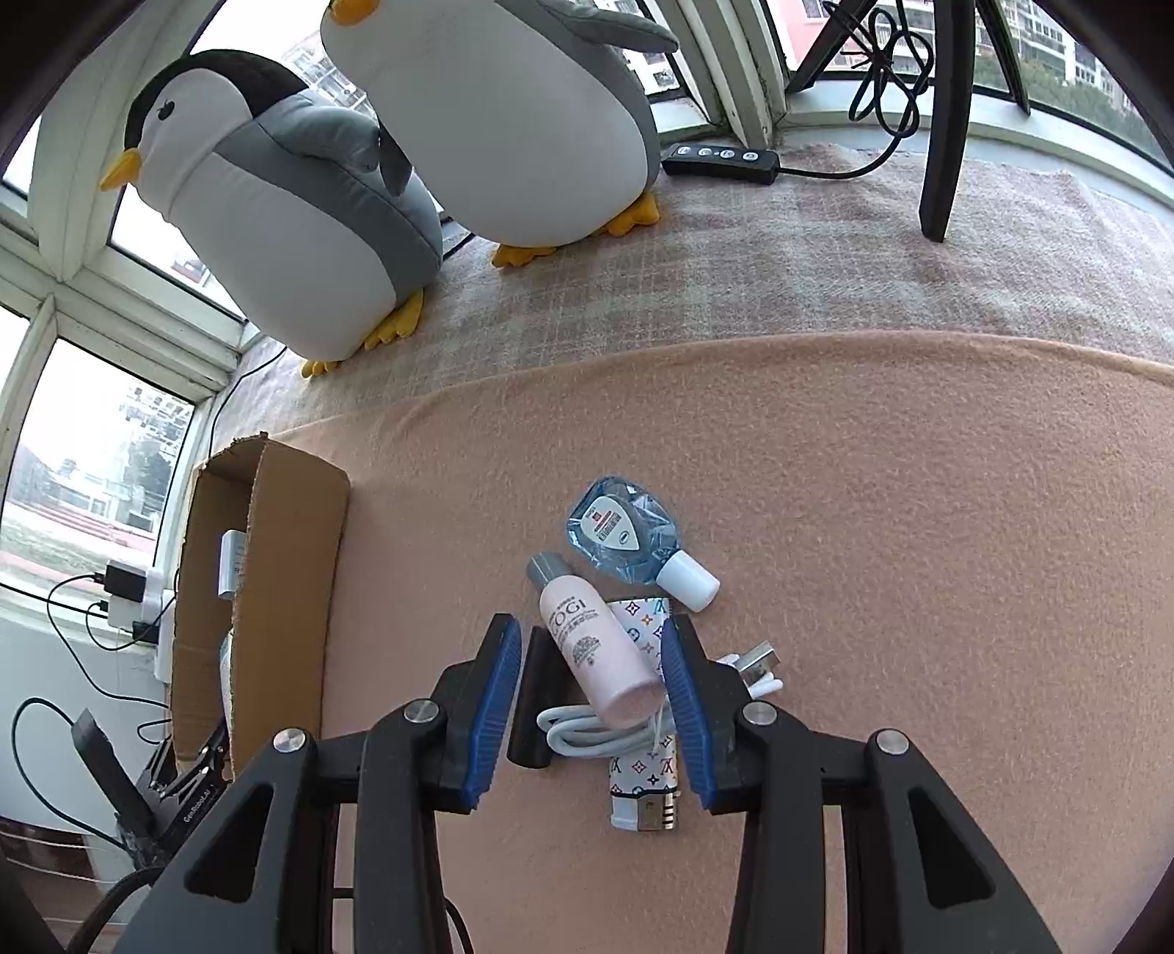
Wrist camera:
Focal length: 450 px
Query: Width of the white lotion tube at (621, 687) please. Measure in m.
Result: 0.018 metres.
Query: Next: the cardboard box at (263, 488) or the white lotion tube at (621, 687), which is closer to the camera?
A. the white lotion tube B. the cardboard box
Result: A
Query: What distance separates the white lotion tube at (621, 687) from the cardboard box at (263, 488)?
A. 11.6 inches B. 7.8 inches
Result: B
